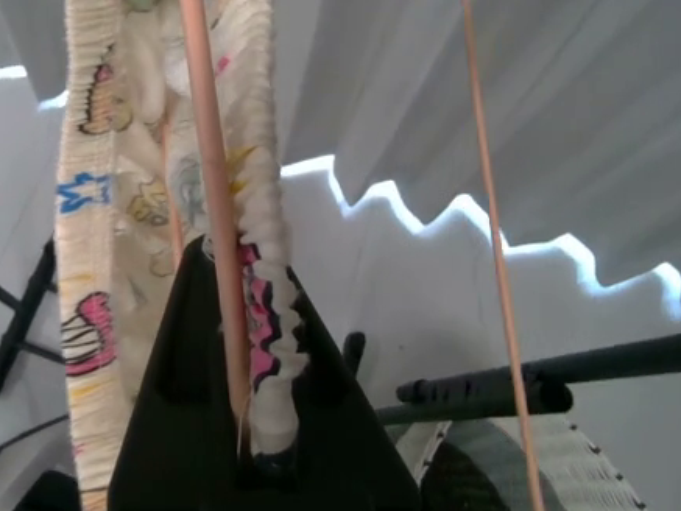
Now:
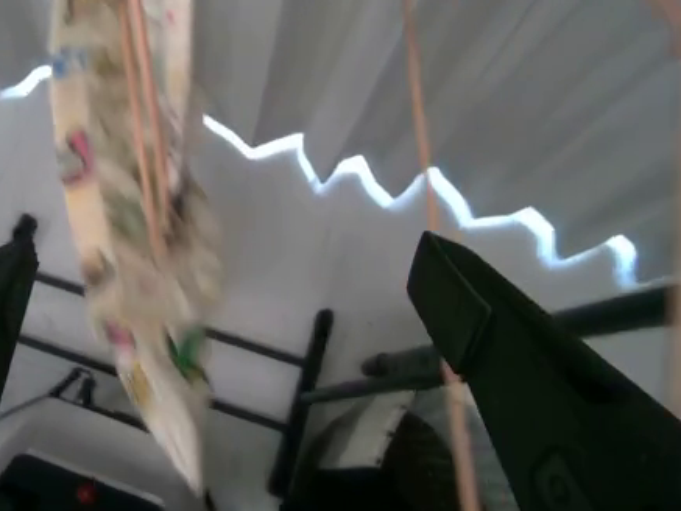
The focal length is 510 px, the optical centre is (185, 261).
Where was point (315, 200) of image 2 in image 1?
[344, 223]
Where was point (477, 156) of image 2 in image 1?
[514, 180]
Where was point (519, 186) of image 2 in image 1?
[560, 214]
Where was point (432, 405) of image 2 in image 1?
[470, 435]
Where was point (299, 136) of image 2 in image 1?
[330, 157]
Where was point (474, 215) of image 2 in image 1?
[511, 243]
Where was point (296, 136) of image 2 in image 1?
[327, 157]
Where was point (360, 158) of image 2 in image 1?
[391, 182]
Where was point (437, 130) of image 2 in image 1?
[473, 153]
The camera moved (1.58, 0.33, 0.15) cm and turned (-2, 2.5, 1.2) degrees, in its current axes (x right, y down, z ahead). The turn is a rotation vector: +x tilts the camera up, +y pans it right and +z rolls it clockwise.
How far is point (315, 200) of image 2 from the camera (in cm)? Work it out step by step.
Same point in image 1: (344, 223)
Lens distortion: small
Corrected for the turn = (344, 223) rotated by (2, -2.5, -1.2) degrees = (319, 203)
Disparity in x = 319 - 315 = 4 px, too small to triangulate
Estimated depth: about 118.1 cm
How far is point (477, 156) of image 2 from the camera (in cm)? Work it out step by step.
Same point in image 1: (514, 180)
Lens distortion: small
Corrected for the turn = (514, 180) rotated by (2, -2.5, -1.2) degrees = (483, 158)
Disparity in x = 483 - 477 = 6 px, too small to triangulate
Estimated depth: about 103.9 cm
